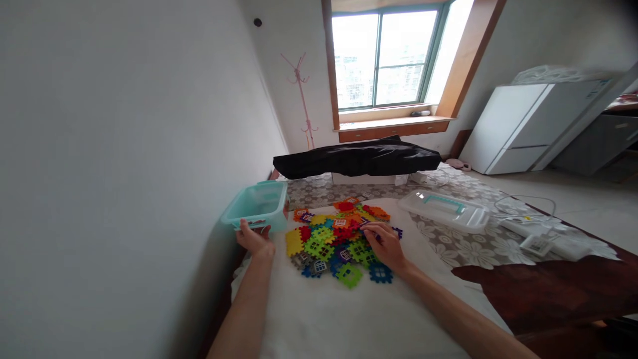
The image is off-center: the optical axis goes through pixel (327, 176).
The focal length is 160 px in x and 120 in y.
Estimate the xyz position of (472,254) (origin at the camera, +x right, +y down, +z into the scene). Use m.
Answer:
(0.391, 0.277, 0.425)

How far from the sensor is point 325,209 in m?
0.605

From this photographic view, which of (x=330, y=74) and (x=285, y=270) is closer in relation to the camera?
(x=285, y=270)

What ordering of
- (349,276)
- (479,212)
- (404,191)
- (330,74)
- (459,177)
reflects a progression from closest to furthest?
(349,276) < (479,212) < (404,191) < (459,177) < (330,74)

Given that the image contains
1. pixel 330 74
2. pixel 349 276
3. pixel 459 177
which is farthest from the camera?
pixel 330 74

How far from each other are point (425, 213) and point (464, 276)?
0.757 feet

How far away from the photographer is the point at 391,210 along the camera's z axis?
22.83 inches

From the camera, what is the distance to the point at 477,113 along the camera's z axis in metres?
2.024

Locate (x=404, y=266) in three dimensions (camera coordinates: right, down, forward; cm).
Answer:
(17.6, 27.1, 35.7)

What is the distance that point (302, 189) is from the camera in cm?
77.1

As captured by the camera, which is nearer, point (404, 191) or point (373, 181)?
point (404, 191)

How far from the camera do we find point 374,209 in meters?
0.579

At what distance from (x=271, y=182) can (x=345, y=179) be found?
348mm

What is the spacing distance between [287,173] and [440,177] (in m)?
0.749

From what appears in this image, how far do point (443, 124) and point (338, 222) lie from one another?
8.363 ft

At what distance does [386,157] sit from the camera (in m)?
0.624

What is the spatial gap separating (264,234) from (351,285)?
0.291 meters

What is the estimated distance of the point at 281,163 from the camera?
2.242ft

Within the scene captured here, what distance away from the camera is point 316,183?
817 millimetres

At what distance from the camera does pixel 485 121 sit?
187.4 cm

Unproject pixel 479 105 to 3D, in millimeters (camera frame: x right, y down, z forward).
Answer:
(1855, -1149, 1913)

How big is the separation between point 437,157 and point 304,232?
0.621 metres
